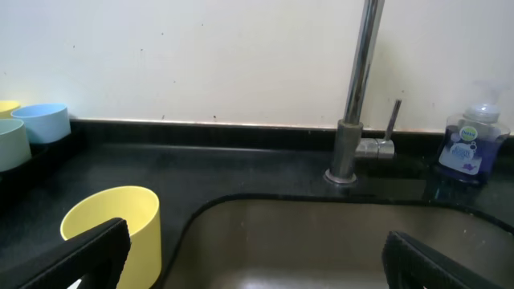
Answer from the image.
Measured against the faucet, the yellow cup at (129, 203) falls to the left in the image.
Pushing the faucet to the yellow cup moves it, in depth from the camera, closer
Toward the yellow cup, the faucet must move in the image in this vertical direction: down.
